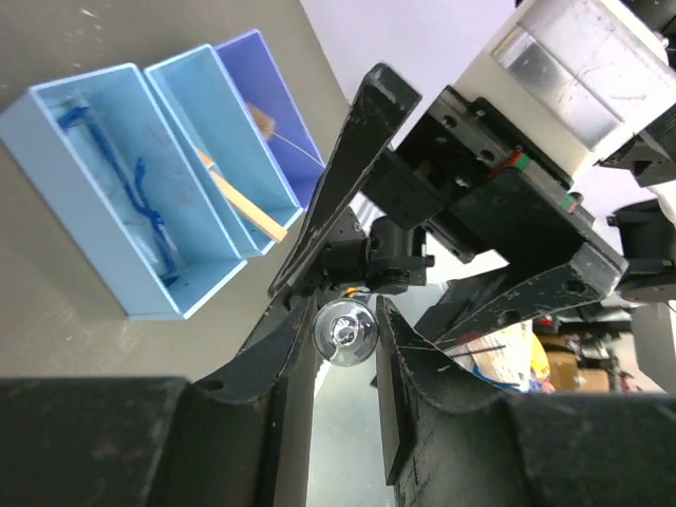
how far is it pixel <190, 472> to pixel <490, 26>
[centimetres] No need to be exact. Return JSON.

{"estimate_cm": 68}

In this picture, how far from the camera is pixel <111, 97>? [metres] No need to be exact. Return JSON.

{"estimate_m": 0.30}

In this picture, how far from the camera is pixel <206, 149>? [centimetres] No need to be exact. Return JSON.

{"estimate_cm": 41}

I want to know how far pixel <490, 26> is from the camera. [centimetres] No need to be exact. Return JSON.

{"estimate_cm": 58}

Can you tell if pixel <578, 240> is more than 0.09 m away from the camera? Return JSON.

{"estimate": true}

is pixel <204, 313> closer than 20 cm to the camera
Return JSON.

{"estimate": false}

